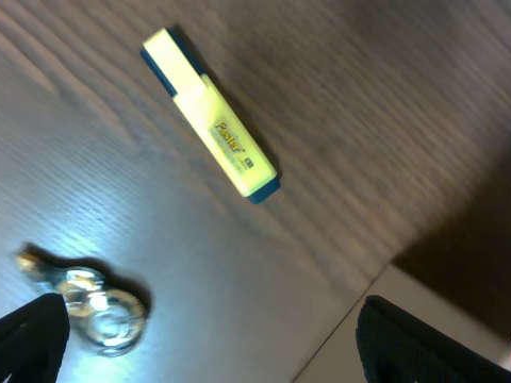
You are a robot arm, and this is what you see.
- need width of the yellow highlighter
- roughly 24 mm
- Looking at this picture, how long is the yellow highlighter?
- roughly 115 mm
